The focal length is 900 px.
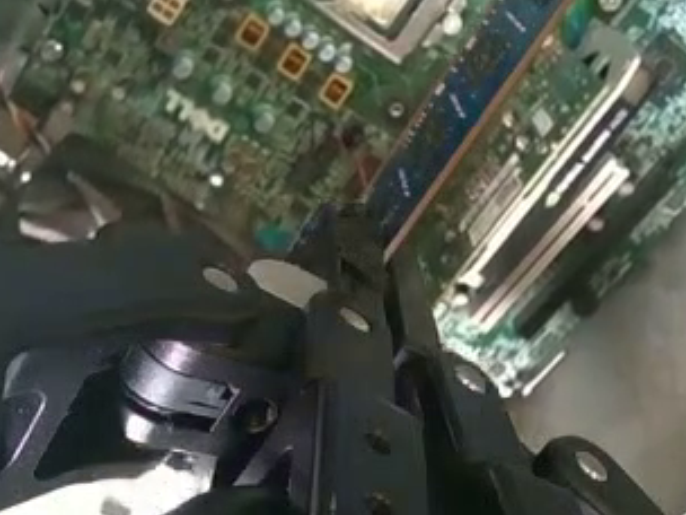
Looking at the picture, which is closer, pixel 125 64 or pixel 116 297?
pixel 116 297

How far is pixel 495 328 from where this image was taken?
15.09 inches

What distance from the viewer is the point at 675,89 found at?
1.115 ft

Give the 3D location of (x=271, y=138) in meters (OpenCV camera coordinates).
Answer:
(-0.028, -0.046, 0.352)

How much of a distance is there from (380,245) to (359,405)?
0.189 ft

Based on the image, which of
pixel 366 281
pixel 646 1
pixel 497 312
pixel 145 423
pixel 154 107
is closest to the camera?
pixel 145 423

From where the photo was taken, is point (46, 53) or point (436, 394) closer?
point (436, 394)

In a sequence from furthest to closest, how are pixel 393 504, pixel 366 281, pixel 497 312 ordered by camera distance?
pixel 497 312
pixel 366 281
pixel 393 504

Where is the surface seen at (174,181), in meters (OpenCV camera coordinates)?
(-0.068, -0.030, 0.360)

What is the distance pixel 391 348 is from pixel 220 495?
5.1cm

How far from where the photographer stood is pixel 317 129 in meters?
0.350

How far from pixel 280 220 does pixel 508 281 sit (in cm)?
9.6

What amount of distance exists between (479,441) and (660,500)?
20.5 centimetres

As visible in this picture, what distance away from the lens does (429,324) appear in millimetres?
141

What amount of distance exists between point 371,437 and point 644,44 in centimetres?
28.2

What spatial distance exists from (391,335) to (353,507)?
58 mm

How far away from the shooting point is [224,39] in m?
0.335

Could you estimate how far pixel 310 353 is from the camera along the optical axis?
0.369ft

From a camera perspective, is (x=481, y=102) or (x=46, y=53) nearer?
(x=481, y=102)

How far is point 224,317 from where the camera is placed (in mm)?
107

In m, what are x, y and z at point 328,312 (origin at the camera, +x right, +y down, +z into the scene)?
(-0.002, 0.008, 0.127)

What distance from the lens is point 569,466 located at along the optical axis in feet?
0.368

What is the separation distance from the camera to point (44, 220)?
0.836 feet
